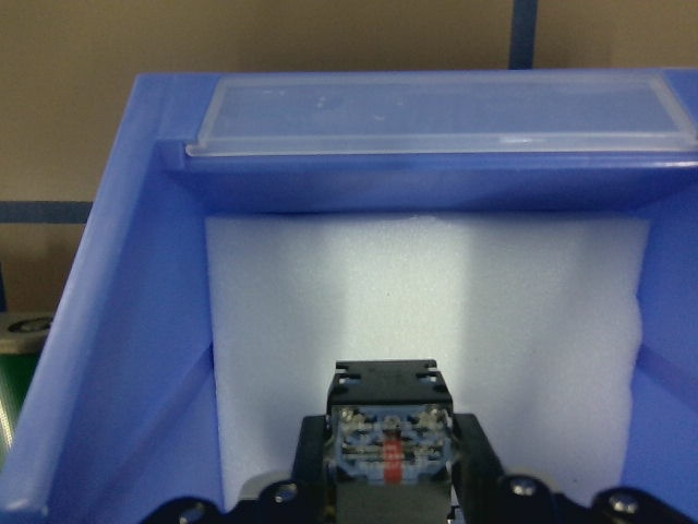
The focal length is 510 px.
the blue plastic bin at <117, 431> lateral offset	Left: 7.2 cm
